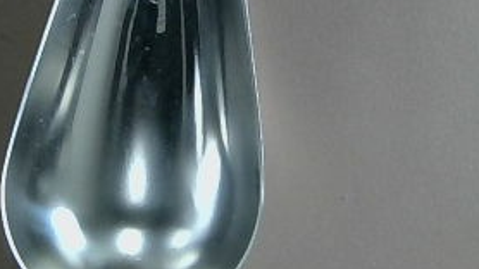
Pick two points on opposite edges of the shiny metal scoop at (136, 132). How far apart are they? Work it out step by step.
Physical size ~ 9.7 cm
Endpoints: (12, 132), (259, 132)
Size in the image = 259 - 12 = 247 px
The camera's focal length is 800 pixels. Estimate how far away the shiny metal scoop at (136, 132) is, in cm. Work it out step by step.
Depth = focal length * physical size / size in the image = 800 * 9.7 / 247 = 31.4 cm
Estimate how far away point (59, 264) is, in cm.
29.4
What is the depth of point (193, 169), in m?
0.304
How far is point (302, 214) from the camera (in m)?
0.336
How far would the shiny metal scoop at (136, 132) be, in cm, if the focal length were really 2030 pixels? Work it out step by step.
Depth = focal length * physical size / size in the image = 2030 * 9.7 / 247 = 79.7 cm
